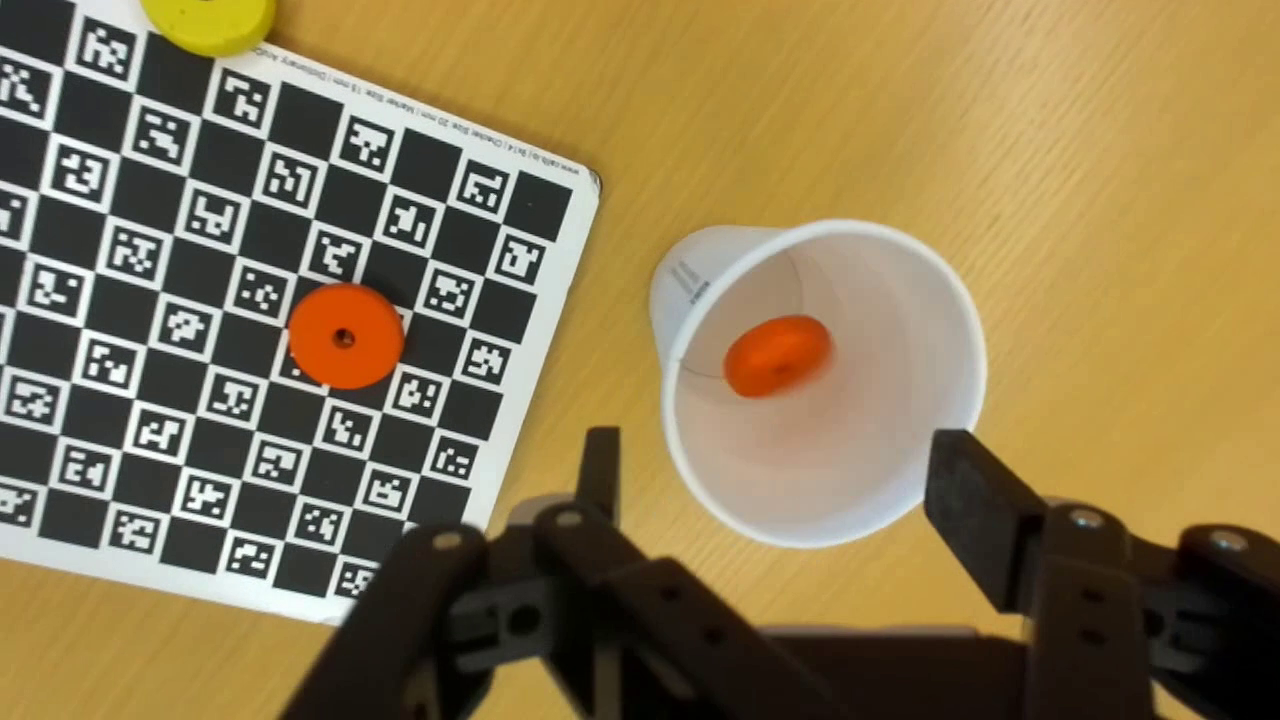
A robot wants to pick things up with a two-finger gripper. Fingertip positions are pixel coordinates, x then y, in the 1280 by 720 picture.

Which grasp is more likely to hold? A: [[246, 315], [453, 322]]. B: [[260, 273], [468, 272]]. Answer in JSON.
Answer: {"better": "A", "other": "slips"}

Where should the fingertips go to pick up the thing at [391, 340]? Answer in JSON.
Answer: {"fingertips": [[281, 273], [418, 384]]}

